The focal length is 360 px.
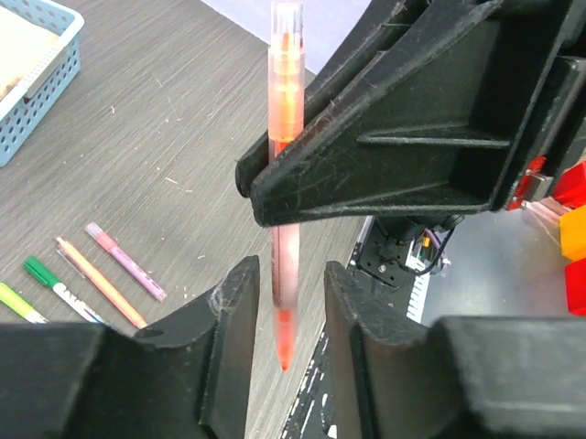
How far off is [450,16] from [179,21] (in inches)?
26.29

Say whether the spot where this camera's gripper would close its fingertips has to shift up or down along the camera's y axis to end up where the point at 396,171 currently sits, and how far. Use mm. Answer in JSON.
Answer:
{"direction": "up", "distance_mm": 32}

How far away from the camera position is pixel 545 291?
0.633 m

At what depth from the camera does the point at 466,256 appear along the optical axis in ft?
1.977

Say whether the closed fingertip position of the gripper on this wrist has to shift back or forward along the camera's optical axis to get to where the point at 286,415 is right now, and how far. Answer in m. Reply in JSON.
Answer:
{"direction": "forward", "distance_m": 0.237}

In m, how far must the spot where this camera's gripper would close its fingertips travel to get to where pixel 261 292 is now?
0.306

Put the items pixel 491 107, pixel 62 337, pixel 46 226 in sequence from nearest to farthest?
pixel 62 337 < pixel 491 107 < pixel 46 226

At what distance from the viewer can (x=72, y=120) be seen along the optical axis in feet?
1.521

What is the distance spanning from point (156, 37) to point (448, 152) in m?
0.620

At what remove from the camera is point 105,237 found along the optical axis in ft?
1.309

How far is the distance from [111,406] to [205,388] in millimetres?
27

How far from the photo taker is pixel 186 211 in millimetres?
459

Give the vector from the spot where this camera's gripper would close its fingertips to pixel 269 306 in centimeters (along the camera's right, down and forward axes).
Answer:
(-2.7, 8.8, 29.1)

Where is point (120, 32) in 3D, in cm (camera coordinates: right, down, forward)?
(-27.7, -30.2, 56.8)

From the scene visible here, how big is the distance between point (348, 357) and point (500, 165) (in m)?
0.079

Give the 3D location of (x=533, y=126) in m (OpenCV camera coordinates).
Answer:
(0.070, -0.028, 0.104)

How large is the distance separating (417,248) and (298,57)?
0.521 meters

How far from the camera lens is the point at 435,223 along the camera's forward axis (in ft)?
1.529

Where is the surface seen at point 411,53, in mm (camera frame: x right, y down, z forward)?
(30, -43, 91)

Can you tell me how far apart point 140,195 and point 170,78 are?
222mm

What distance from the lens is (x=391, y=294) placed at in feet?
1.668

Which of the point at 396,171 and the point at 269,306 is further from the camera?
the point at 269,306

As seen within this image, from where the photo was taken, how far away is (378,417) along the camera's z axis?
60 mm

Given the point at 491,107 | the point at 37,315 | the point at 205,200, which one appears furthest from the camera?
the point at 205,200

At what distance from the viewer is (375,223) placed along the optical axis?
1.810ft

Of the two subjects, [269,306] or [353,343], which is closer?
[353,343]

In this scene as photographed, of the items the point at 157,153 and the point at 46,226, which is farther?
the point at 157,153
